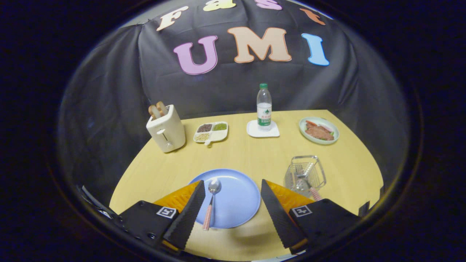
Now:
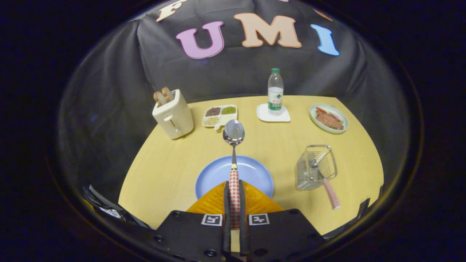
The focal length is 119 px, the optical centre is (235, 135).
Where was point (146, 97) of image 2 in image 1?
[141, 109]
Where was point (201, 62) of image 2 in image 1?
[195, 78]
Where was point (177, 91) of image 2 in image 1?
[171, 106]
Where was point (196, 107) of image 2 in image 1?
[189, 123]
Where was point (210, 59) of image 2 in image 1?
[204, 75]
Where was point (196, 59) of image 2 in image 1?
[191, 75]
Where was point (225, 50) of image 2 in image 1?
[219, 66]
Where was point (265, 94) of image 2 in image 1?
[255, 110]
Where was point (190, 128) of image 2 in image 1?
[182, 143]
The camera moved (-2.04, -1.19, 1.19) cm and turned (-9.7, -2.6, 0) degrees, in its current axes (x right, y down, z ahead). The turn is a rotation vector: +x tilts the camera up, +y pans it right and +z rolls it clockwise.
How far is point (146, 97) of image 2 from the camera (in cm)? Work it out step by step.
Same point in image 1: (141, 109)
Lens distortion: too large to triangulate
Depth by eye ≈ 68.4 cm
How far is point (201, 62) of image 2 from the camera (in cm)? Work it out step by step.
Same point in image 1: (195, 78)
Lens distortion: too large to triangulate
Depth by eye ≈ 55.8 cm
